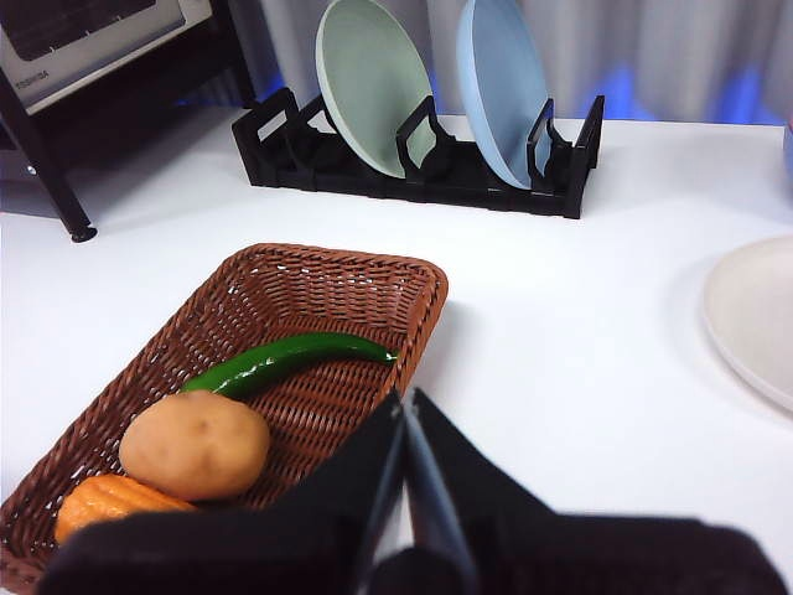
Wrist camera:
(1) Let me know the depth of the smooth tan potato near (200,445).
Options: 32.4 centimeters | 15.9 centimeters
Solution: 32.4 centimeters
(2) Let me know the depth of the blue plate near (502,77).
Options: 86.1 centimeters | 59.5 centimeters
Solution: 59.5 centimeters
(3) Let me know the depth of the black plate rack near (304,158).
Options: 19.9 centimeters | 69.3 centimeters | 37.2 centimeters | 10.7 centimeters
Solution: 69.3 centimeters
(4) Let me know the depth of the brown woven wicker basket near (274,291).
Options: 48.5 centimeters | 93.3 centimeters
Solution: 48.5 centimeters
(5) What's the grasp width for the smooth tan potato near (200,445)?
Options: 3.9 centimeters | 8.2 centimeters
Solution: 8.2 centimeters
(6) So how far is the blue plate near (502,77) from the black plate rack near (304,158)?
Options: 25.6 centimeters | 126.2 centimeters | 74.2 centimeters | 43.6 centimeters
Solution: 25.6 centimeters
